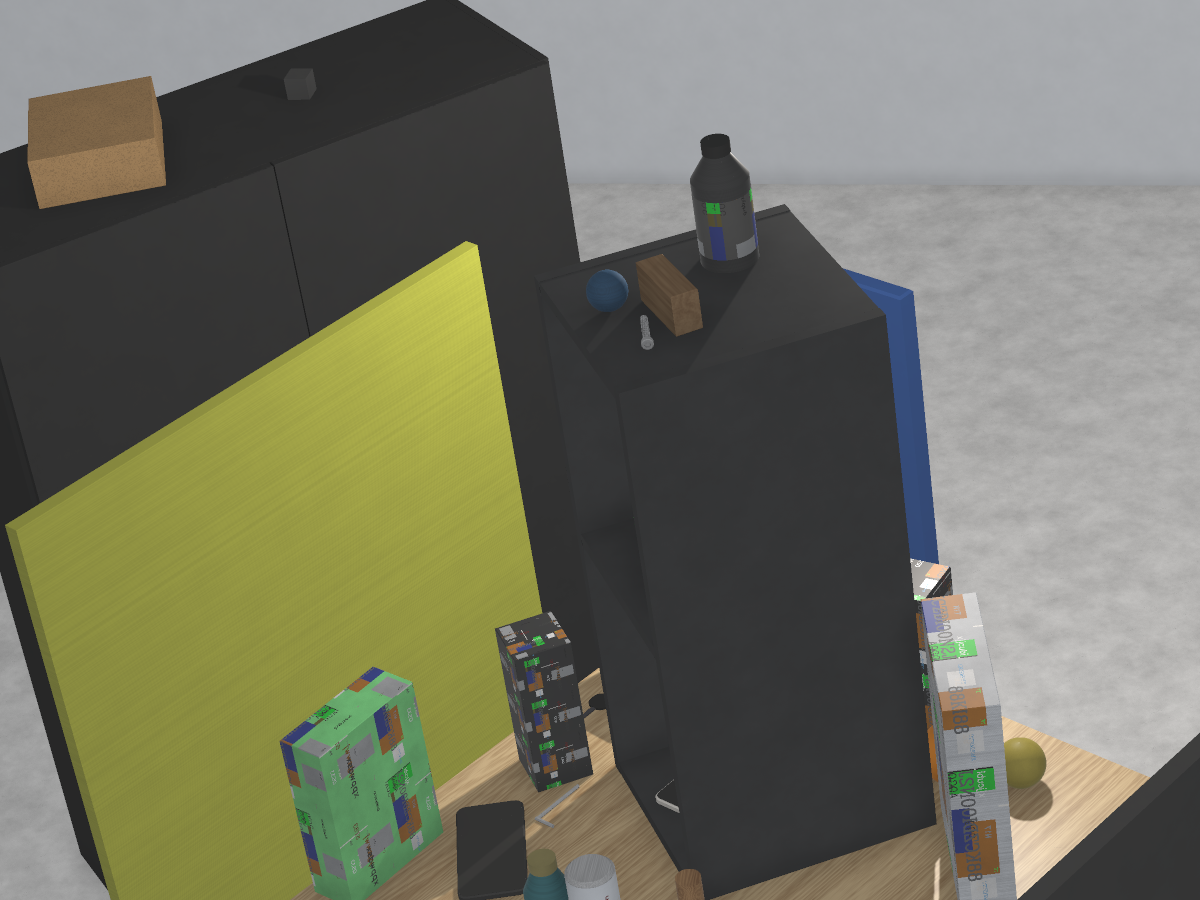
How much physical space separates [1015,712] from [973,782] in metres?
1.826

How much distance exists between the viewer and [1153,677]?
5064 mm

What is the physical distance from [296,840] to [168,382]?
745 mm

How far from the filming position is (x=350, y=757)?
11.222 ft

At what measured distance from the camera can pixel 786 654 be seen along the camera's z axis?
10.827 ft

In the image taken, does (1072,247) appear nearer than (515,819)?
No

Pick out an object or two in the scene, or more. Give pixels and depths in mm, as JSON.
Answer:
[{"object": "block", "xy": [669, 295], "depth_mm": 3136}, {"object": "key", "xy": [595, 704], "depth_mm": 3744}]

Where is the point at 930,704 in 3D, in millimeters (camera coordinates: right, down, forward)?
(371, 285, 3564)

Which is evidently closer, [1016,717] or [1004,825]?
[1004,825]

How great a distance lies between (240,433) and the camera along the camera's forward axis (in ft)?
12.162

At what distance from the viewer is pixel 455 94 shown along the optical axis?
4.446m

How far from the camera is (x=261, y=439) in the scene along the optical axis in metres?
3.735

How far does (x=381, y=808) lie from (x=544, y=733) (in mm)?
216

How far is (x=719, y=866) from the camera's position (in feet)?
11.181

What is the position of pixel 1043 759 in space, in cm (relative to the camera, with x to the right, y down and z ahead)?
(48.7, 34.0, 349.0)

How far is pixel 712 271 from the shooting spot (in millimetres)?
3258

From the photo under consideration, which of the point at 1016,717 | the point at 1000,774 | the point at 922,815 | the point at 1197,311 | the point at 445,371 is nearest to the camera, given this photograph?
the point at 1000,774

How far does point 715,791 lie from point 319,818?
0.435 meters
